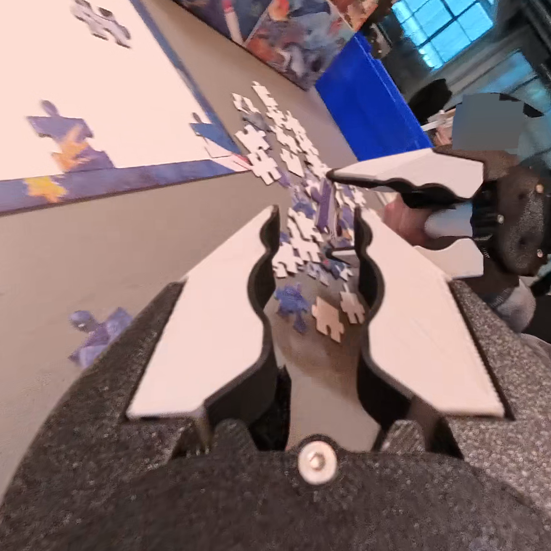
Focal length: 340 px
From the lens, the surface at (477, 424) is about 59 millimeters away.
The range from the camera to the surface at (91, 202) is 178 millimeters.
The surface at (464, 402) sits 62 millimeters from the camera.
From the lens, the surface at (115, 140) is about 202 millimeters away.
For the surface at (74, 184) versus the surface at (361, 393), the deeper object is the surface at (74, 184).
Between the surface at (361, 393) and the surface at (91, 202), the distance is 159 millimeters.
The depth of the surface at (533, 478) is 51 millimeters.
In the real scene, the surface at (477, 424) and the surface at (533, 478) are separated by 10 millimeters, point to point.
